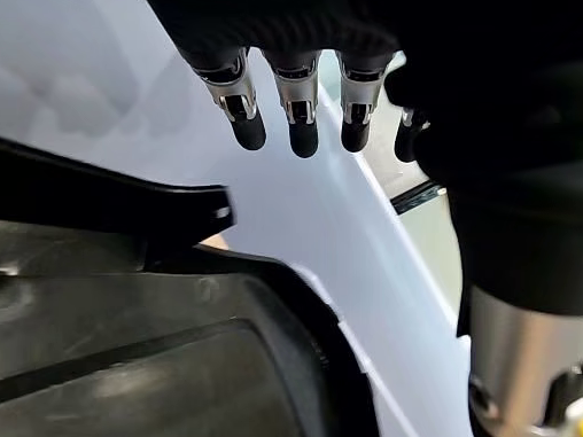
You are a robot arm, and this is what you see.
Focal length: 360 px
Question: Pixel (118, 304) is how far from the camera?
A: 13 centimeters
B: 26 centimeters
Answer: A

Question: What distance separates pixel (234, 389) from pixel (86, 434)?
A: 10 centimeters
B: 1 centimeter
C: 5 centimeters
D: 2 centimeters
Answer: C

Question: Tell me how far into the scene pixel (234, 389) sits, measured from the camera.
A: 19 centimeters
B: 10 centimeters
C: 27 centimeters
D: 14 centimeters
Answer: D

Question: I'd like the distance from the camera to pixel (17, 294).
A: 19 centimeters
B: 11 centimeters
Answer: B

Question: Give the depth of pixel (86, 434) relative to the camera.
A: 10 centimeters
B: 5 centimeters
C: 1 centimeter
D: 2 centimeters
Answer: A

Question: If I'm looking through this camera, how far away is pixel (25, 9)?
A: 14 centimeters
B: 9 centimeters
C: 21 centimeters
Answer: C

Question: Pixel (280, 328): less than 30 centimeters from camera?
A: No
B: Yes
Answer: B

